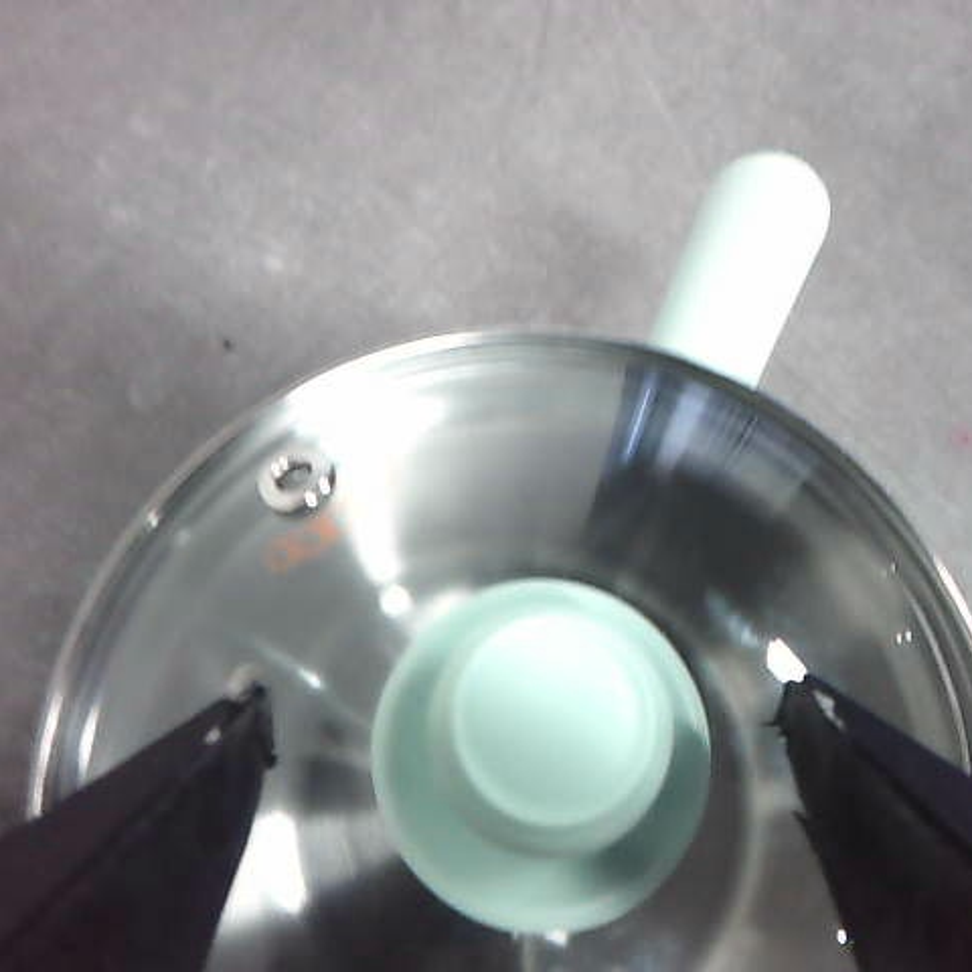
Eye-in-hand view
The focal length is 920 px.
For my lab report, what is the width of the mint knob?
48 mm or so.
